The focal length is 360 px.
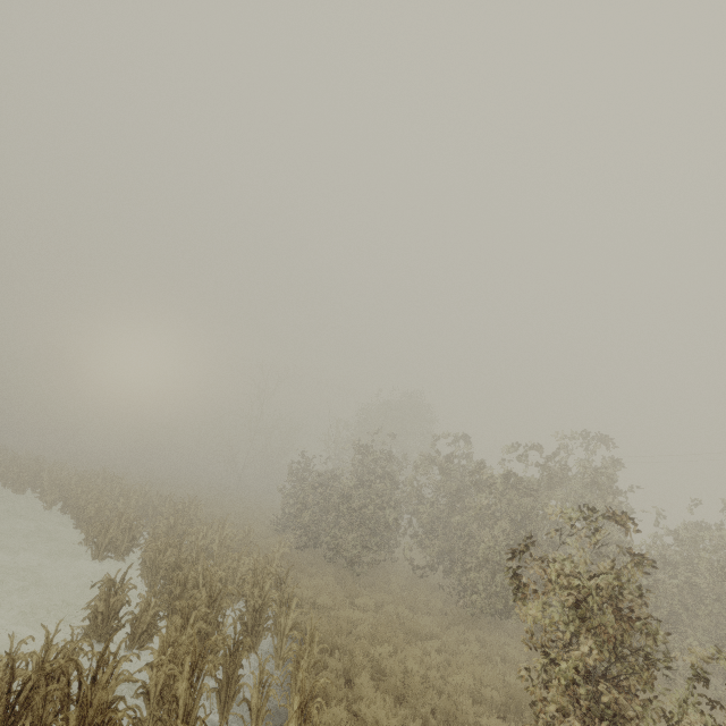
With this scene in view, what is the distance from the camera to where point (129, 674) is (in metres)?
5.90

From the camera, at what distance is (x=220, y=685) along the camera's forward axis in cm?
650

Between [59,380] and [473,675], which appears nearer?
[473,675]

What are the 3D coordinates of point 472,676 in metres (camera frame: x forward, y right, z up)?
(9.15, 2.76, -7.90)

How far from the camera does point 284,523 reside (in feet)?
70.8

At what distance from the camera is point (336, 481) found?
1952 cm

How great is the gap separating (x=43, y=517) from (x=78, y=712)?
18925 millimetres

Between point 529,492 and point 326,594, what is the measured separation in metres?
8.19

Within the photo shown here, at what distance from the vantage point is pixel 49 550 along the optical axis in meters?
14.4

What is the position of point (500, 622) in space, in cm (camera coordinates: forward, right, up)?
(1314, 499, -938)

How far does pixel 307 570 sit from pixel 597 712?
495 inches

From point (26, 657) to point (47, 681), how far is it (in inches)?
47.6

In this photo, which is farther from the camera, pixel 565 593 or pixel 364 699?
pixel 364 699

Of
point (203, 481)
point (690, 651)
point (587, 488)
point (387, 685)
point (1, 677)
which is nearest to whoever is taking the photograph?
point (690, 651)

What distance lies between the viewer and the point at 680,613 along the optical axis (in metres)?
11.0

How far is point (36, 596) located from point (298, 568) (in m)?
8.20

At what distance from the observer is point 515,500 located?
43.1ft

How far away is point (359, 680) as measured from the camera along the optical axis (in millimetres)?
7707

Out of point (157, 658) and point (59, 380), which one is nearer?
point (157, 658)

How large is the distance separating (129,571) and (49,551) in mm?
3819

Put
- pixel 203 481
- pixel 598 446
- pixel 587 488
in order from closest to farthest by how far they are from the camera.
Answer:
pixel 587 488
pixel 598 446
pixel 203 481

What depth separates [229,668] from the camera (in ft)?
21.8
